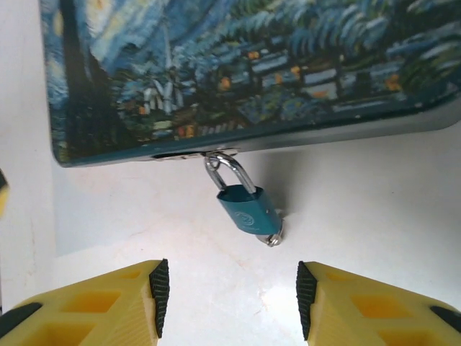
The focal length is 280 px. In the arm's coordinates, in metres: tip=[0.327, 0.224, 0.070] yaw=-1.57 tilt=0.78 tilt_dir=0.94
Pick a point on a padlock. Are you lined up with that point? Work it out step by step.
Padlock: pixel (248, 209)
Where the gripper would land, going straight down: (308, 236)
Gap right in the image ≈ -0.016 m
Gap up in the image ≈ 0.016 m
Image right, in the arm's axes = (cos(yaw), sin(yaw)) = (cos(-1.57), sin(-1.57)) = (0.001, -1.000)
Image up, in the arm's axes = (-sin(yaw), cos(yaw)) = (1.000, 0.001)
Move = gap right * image right + gap up * image up = -0.016 * (0.001, -1.000) + 0.016 * (1.000, 0.001) = (0.016, 0.016) m
New position = tip + move = (0.327, 0.224) + (0.016, 0.016) = (0.343, 0.240) m
Distance to move = sqrt(0.016^2 + 0.016^2) = 0.023 m
Lined up (within 0.02 m)? 0.023 >= 0.02, so no
